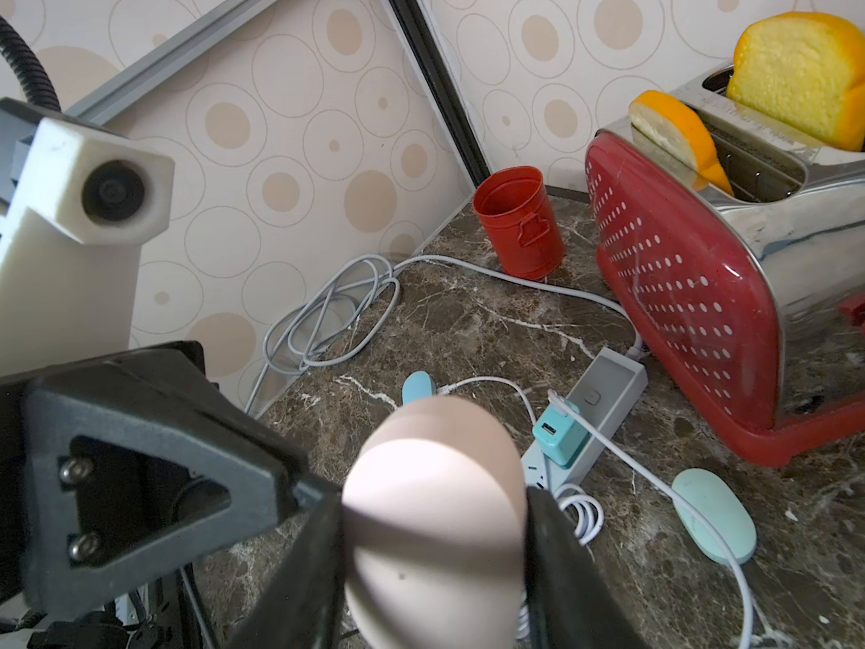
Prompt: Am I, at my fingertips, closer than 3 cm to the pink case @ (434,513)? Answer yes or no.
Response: yes

